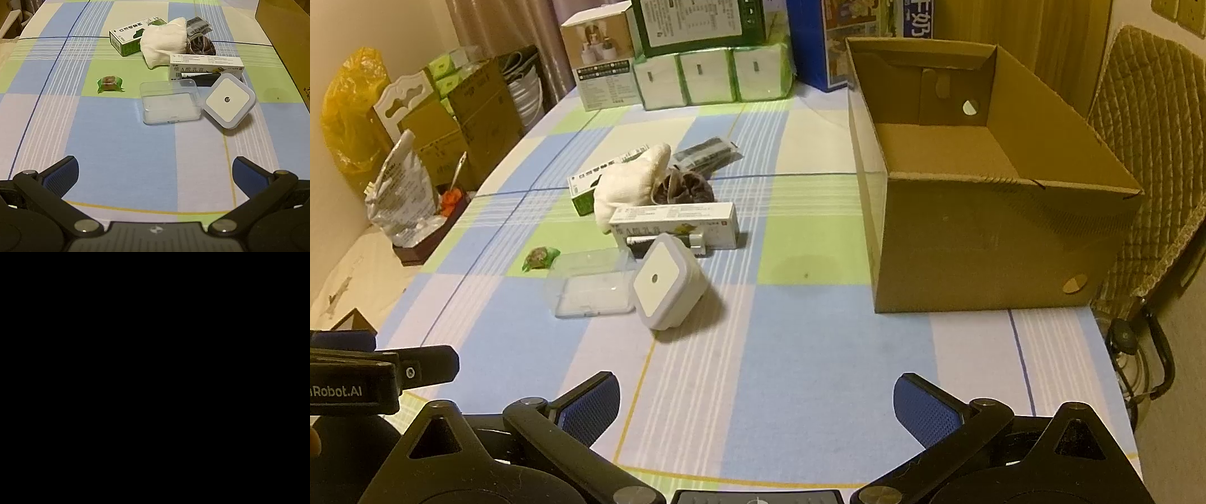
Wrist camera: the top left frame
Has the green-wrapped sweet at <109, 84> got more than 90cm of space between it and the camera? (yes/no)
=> No
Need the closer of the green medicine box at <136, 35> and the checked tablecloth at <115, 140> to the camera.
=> The checked tablecloth
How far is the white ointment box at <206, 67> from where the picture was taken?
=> 36.7cm
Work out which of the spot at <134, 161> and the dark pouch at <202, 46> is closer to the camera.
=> The spot at <134, 161>
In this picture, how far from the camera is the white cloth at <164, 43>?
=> 38.9cm
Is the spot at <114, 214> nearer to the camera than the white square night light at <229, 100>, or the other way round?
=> The spot at <114, 214>
